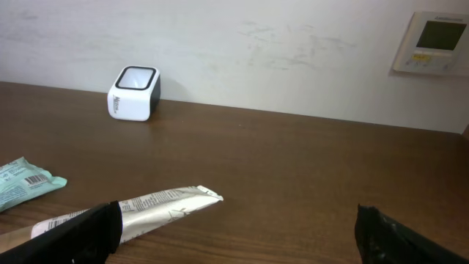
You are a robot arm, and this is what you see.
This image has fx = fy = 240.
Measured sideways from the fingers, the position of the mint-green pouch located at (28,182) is 0.262 metres to the left.
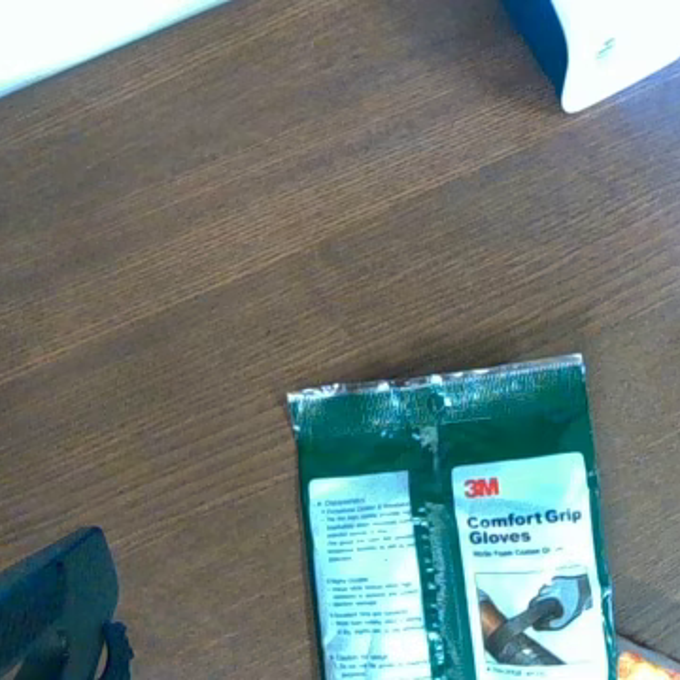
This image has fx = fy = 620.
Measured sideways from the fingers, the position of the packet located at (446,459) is 0.012 metres to the right.
